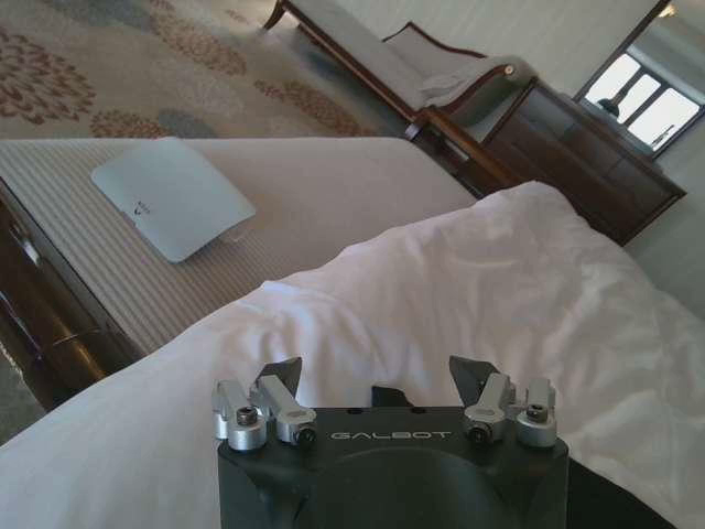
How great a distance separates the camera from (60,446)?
0.203 m

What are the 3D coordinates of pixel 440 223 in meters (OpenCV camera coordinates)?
(0.133, -0.074, 0.679)

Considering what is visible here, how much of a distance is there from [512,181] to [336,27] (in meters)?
2.129

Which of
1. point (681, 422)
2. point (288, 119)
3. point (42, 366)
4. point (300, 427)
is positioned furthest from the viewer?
point (288, 119)

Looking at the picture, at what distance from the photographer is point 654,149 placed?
286.9 centimetres

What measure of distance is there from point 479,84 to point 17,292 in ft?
9.274

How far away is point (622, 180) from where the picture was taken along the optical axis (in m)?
2.627

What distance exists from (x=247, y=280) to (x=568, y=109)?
2734 mm

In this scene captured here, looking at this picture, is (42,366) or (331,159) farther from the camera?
(331,159)

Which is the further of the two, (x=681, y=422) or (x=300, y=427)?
(x=681, y=422)

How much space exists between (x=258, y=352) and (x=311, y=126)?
7.599 feet

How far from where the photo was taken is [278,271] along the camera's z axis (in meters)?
0.692

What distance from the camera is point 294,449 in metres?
0.121

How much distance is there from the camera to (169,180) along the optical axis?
62.6 cm

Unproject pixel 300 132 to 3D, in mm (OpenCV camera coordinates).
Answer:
(-290, -732, 2301)

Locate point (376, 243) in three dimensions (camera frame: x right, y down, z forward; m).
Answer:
(0.026, -0.033, 0.525)

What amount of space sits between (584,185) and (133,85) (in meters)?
2.558

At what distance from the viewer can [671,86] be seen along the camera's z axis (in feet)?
9.042

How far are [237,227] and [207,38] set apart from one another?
2.344m

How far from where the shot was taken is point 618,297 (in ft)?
3.194

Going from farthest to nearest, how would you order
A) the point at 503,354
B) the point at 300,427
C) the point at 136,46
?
the point at 136,46 > the point at 503,354 > the point at 300,427

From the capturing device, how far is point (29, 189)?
54.1 cm
